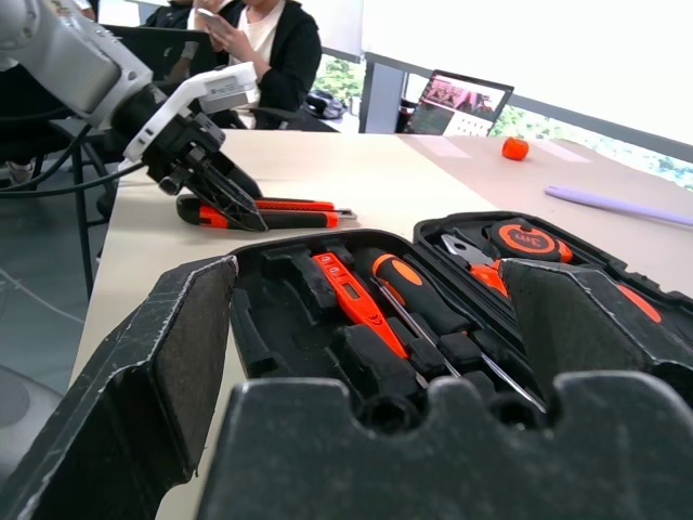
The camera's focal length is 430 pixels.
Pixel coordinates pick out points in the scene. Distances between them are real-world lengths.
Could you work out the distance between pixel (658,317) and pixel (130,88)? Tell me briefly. The distance of pixel (658,317) from pixel (130,88) is about 15.9 in.
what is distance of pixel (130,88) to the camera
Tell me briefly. The distance from the camera to pixel (130,88) is 12.3 in.
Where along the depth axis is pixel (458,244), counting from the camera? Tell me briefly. By my estimate, pixel (458,244) is 13.5 in from the camera.
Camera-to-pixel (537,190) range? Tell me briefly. In camera coordinates, pixel (537,190) has a depth of 21.2 in.
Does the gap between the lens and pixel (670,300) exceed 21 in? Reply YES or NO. NO
